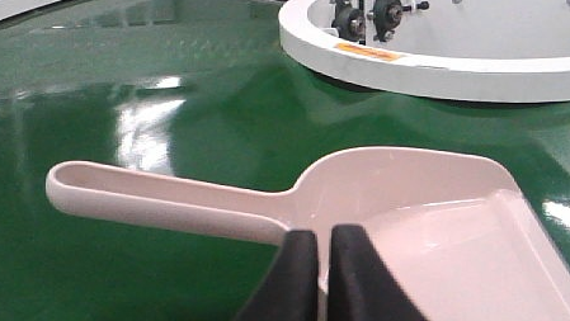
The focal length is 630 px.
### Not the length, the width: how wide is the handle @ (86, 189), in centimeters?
About 2.8 cm.

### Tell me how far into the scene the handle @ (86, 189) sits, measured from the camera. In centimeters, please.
About 31.4 cm.

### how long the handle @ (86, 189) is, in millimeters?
About 125 mm.

